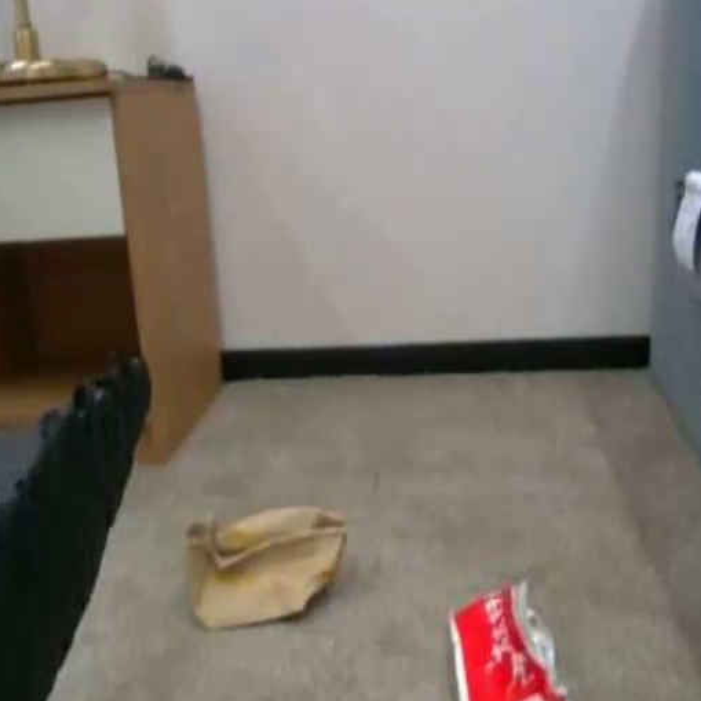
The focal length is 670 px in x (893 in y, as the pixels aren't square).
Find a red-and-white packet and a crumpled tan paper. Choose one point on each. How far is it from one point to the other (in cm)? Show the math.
Red-and-white packet: pixel (508, 675), depth ≈ 59.9 cm
Crumpled tan paper: pixel (266, 563), depth ≈ 74.7 cm
Offset across the image ≈ 24.4 cm
Depth offset = 74.7 - 59.9 = 14.8 cm
Distance = √(offset across the image² + depth offset²) = √(24.4² + 14.8²) = 28.5 cm
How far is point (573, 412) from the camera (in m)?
1.123
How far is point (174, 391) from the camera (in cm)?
110.8
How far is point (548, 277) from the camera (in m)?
1.255
